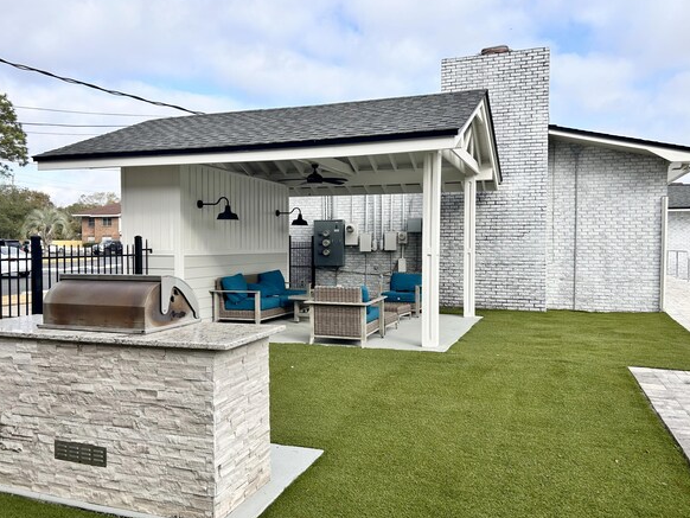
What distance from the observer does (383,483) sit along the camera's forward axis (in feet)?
10.2

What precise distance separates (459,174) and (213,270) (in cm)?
483

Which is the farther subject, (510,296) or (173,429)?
(510,296)

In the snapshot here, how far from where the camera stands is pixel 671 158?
1046 cm

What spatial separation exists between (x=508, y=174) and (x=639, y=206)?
8.87ft

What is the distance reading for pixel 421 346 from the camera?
279 inches

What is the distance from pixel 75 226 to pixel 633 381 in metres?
52.9

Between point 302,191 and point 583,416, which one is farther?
point 302,191

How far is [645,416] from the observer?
4344 mm

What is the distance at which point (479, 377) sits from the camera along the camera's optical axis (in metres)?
5.53

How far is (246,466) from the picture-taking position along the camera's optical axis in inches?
113

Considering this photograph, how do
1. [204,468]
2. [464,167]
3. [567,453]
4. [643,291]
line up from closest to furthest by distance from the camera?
[204,468]
[567,453]
[464,167]
[643,291]

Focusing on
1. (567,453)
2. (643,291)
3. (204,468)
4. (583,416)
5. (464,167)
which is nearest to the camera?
(204,468)

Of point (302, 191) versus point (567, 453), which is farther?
point (302, 191)

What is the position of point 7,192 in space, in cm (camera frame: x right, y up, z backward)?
(-2777, 547, -4458)

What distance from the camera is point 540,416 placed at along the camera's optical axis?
170 inches

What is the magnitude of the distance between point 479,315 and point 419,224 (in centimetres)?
281

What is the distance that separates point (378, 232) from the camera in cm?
1292

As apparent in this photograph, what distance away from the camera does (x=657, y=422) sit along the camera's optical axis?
4.21 m

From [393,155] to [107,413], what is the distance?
686 cm

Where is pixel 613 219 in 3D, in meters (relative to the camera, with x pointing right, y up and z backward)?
(5.58, 0.81, -11.33)

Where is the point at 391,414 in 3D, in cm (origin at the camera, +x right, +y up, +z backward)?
(37, -124, -435)

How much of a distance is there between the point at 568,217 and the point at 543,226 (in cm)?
81
